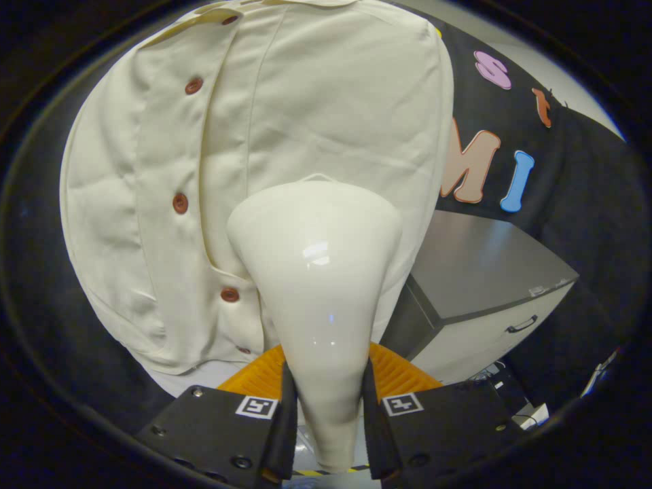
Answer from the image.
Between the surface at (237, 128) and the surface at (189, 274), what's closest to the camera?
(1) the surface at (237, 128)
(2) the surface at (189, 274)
(1)
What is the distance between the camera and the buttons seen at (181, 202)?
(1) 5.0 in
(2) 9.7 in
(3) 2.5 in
(1)
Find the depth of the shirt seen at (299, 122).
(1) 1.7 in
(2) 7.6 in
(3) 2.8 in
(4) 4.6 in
(4)
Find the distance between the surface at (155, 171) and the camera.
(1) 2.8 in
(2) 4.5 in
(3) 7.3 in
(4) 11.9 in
(2)
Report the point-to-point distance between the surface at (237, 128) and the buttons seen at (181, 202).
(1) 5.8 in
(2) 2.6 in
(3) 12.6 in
(2)
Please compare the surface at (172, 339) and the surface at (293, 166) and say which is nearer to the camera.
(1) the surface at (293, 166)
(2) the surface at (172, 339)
(1)
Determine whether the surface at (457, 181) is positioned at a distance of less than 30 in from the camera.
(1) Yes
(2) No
(1)
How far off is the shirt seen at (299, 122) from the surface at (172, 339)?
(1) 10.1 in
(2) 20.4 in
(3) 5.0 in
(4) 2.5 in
(1)
